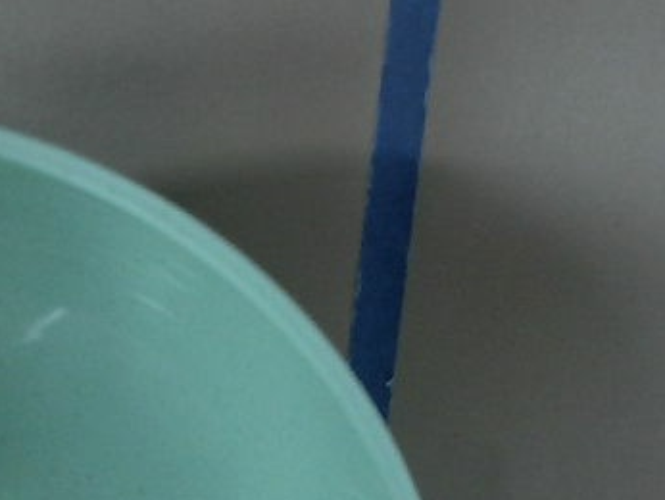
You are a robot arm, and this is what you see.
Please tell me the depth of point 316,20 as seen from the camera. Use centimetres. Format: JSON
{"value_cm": 17.8}

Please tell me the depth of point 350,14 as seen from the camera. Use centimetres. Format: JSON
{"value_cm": 17.8}

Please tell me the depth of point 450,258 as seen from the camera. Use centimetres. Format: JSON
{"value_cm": 18.5}

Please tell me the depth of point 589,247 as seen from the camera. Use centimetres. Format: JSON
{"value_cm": 18.2}

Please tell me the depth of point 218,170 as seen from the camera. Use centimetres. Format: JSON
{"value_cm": 18.3}

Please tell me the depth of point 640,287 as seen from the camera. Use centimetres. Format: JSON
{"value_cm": 18.3}

